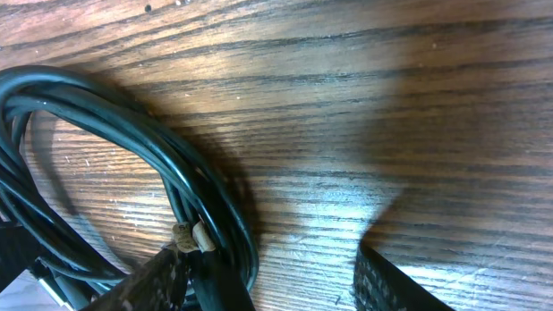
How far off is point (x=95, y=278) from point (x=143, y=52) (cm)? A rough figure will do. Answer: 11 cm
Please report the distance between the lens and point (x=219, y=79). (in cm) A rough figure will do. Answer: 9 cm
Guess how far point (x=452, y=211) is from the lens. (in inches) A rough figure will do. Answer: 3 in
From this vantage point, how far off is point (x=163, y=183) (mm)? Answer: 109 mm
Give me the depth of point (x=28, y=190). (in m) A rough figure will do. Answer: 0.14 m
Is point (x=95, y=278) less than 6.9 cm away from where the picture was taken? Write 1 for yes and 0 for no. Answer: 0
